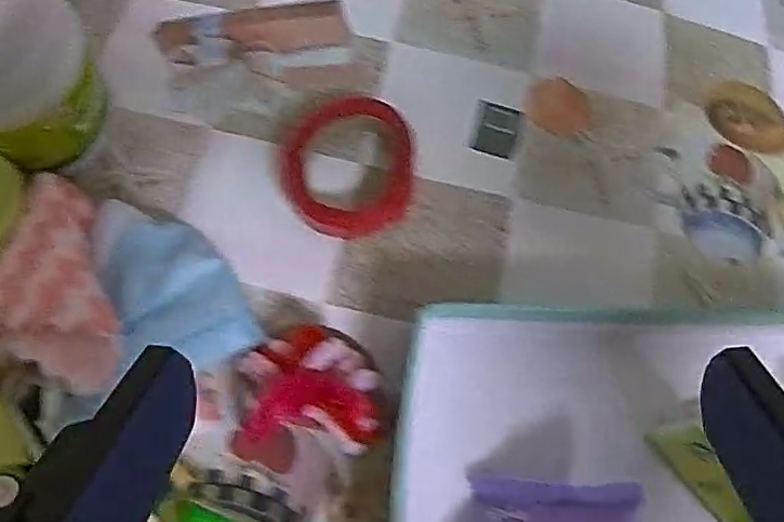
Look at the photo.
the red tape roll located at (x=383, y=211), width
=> ~5.3cm.
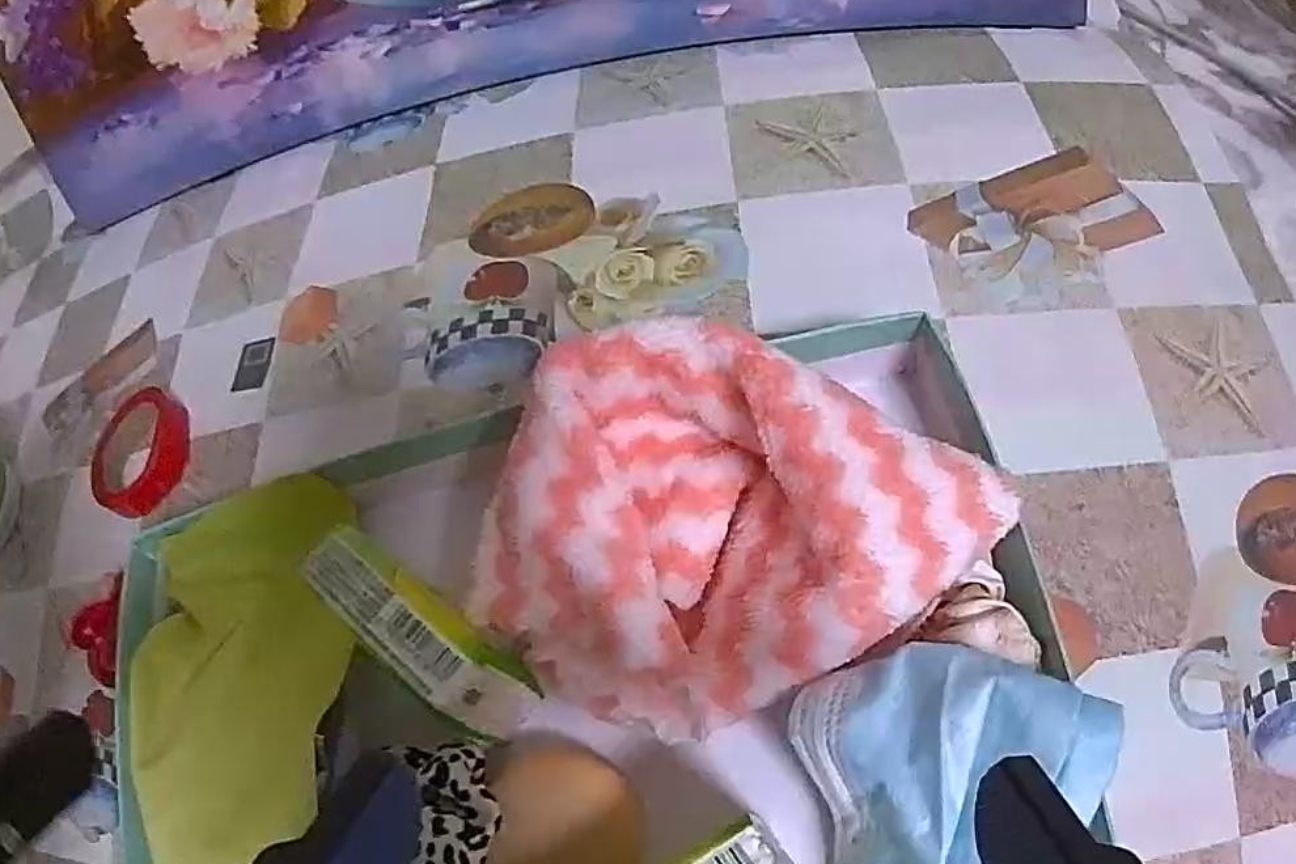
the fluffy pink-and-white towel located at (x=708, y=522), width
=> ~10.1cm.
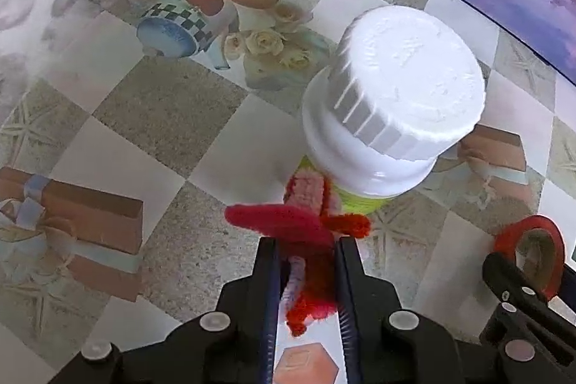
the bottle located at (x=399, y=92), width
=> ~4.3cm.
